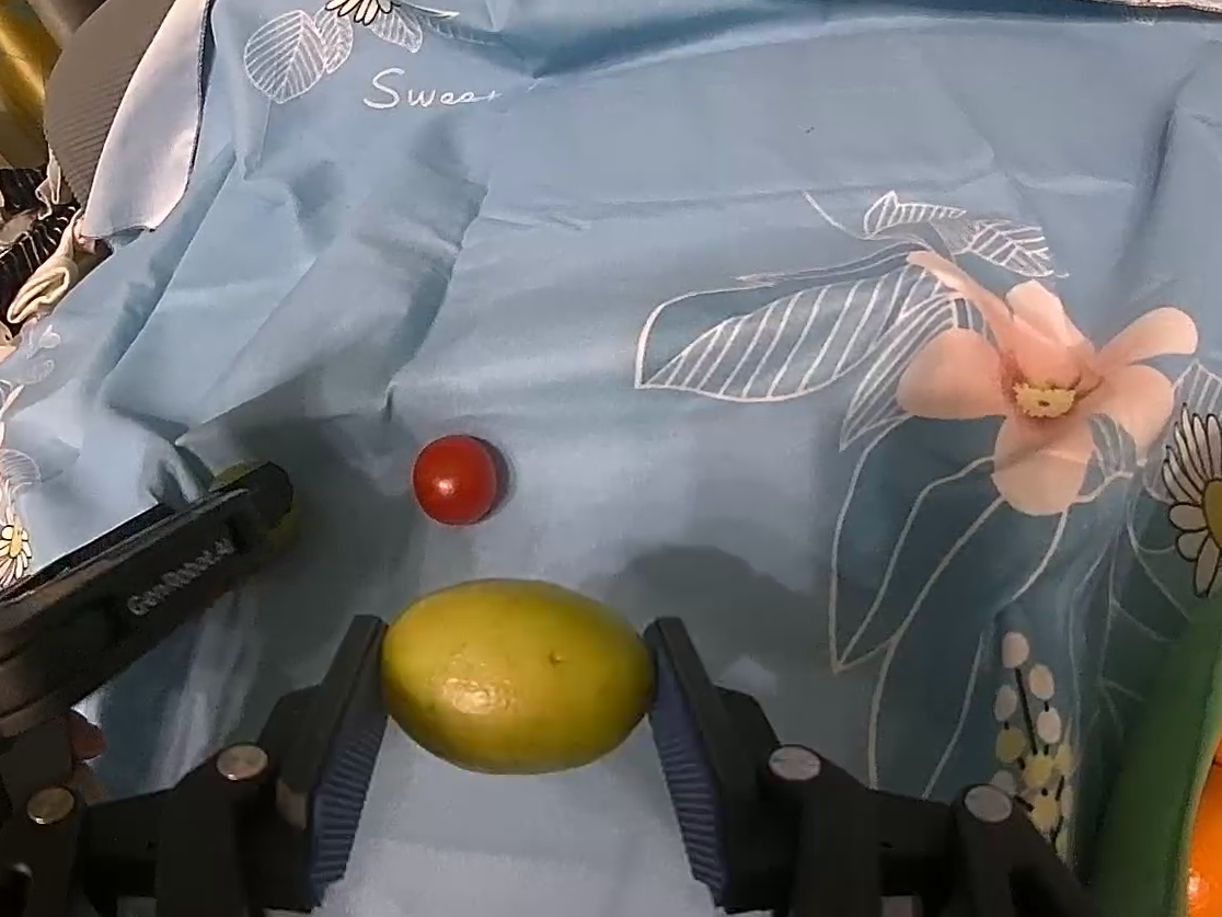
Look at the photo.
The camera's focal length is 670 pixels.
Prompt: Starting at the camera, which would the arm touch after the longer straight move, the yellow lemon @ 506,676 or the red tomato @ 457,468?
Response: the red tomato

Prompt: Pulled directly away from the camera, would the yellow lemon lead the way ahead of the red tomato @ 457,468?
Response: no

Prompt: If you swept your eyes down from the top edge of the picture, which of the red tomato @ 457,468 or the yellow lemon would you come to first?
Response: the red tomato

